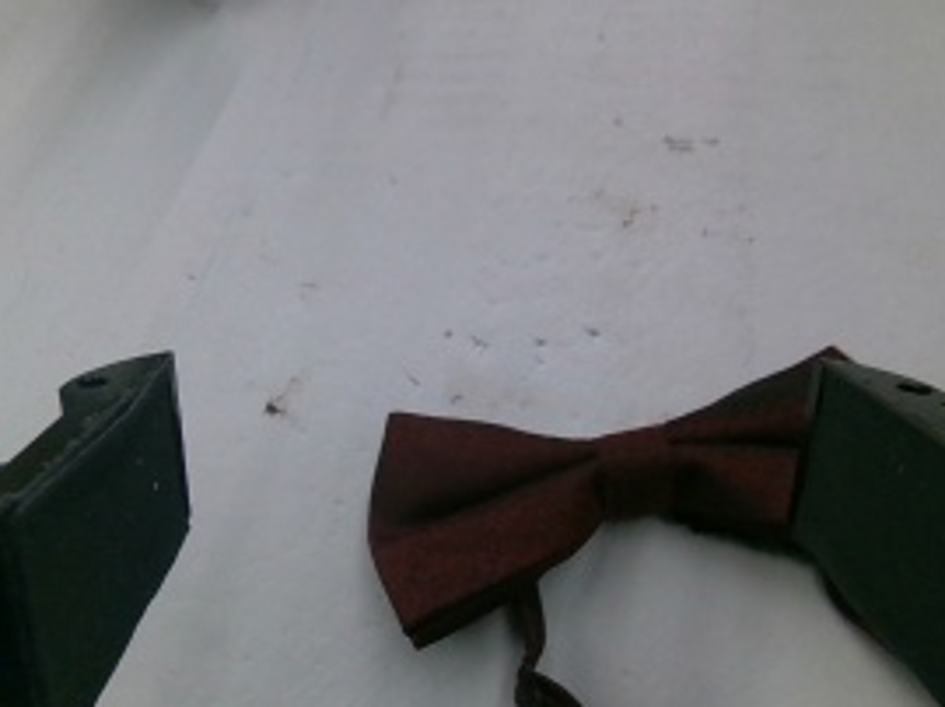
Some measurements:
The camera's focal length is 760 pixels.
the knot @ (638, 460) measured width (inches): 0.6
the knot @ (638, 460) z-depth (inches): 6.4
